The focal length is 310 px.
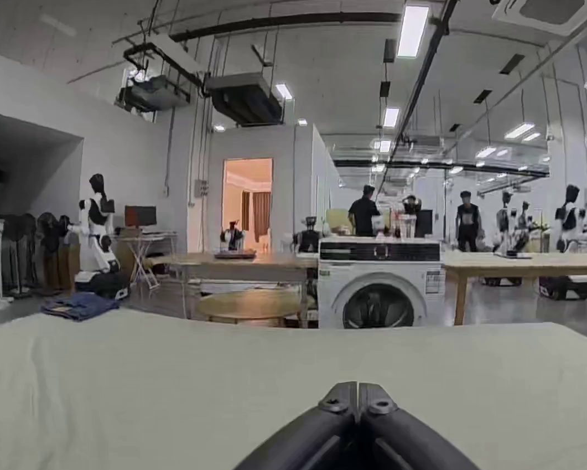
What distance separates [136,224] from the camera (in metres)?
5.085

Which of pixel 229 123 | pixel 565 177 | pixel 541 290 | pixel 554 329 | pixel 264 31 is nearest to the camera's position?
pixel 554 329

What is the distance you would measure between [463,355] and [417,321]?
70.0 cm

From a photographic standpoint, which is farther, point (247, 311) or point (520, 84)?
point (520, 84)

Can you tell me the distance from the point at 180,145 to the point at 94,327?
5.882 metres

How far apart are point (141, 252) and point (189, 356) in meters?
4.430

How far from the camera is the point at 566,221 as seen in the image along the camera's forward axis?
297.2 cm

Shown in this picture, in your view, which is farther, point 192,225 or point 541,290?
point 192,225

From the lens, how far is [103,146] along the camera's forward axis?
15.687ft

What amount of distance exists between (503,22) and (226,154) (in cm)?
641.0

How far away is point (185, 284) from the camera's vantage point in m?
1.881

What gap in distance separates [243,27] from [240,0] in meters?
1.271

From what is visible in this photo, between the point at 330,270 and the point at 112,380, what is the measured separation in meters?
1.045

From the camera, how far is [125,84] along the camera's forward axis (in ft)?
17.198

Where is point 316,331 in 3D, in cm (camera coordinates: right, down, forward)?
(7.1, 31.9, 100.7)

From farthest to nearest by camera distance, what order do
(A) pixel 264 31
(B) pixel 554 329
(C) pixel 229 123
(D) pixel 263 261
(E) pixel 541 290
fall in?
(C) pixel 229 123 → (A) pixel 264 31 → (E) pixel 541 290 → (D) pixel 263 261 → (B) pixel 554 329

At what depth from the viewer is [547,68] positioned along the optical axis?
4.619m

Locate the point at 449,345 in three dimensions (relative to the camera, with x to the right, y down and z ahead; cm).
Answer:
(43.6, 31.9, 78.2)

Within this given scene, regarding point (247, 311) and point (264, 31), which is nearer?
point (247, 311)

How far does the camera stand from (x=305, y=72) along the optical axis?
7.652 meters

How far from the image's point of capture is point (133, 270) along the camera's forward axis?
175.66 inches

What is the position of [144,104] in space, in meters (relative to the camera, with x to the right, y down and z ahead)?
(-3.076, -2.567, 5.622)

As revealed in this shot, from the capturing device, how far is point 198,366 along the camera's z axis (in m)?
0.718
